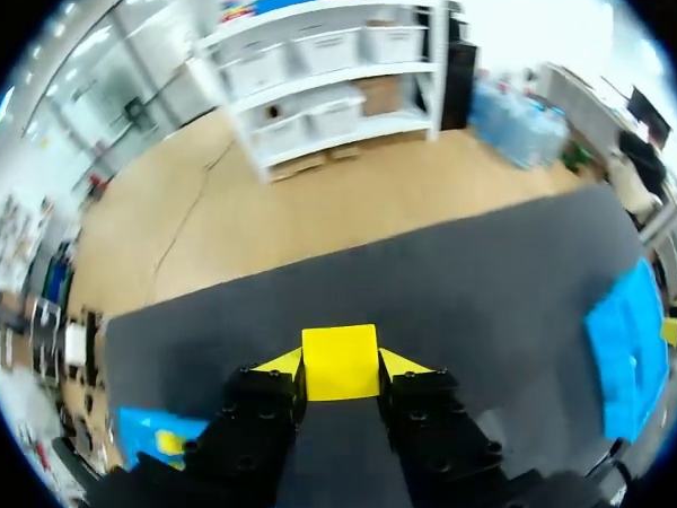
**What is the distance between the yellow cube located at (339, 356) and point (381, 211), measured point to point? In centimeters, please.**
About 113.9 cm

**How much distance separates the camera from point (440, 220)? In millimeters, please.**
About 1119 mm

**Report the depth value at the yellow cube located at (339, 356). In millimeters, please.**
About 99 mm

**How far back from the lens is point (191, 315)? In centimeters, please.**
About 27.0 cm

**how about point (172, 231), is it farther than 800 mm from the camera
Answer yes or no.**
Yes

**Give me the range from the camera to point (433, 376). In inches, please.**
About 3.2 in

